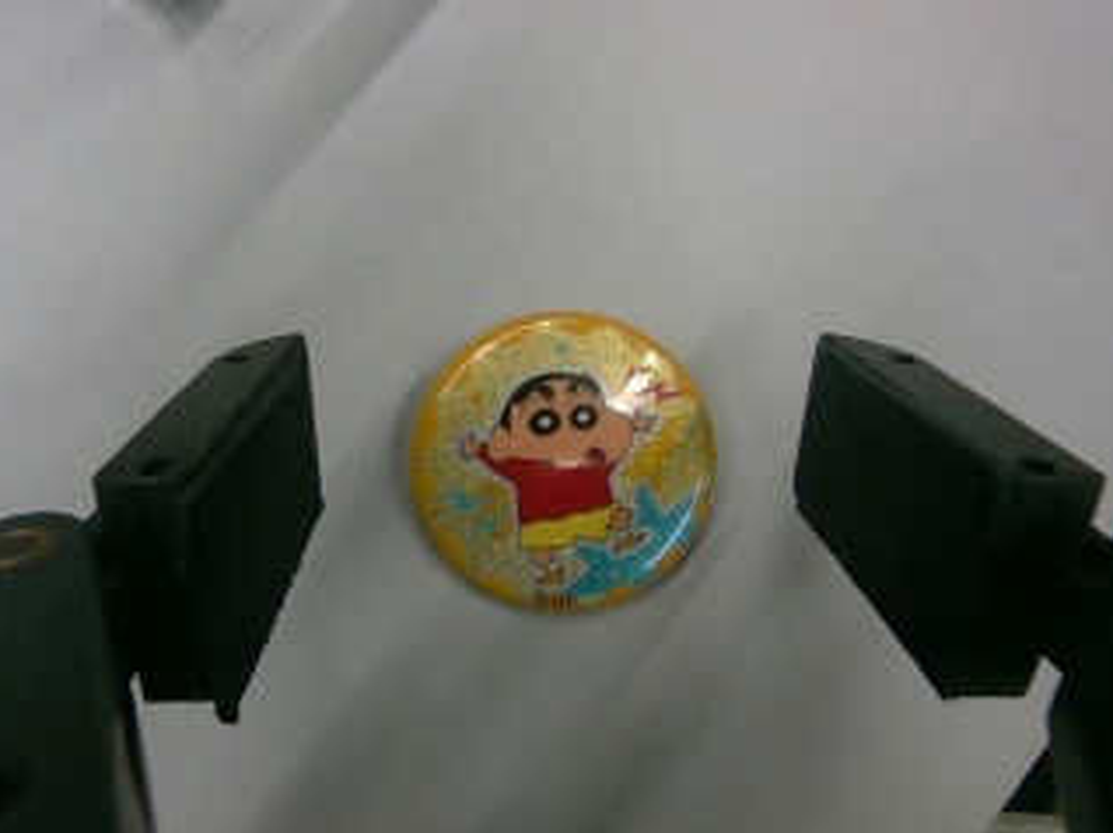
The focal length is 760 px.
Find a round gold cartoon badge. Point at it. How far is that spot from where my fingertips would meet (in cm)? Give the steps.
Where the fingertips would meet: at (575, 433), depth ≈ 11.2 cm
Round gold cartoon badge: at (561, 453), depth ≈ 10.9 cm
Ahead = object depth - fingertip depth = 10.9 - 11.2 = -0.3 cm
Right of the fingertips ≈ -0.2 cm
Down from the fingertips ≈ 0.3 cm
Straight-line distance = sqrt(ahead^2 + right^2 + down^2) = sqrt((-0.3)^2 + (-0.2)^2 + 0.3^2) = 0.5 cm
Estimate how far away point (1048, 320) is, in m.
0.123
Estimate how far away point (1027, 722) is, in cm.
11.8
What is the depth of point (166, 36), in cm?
12.1
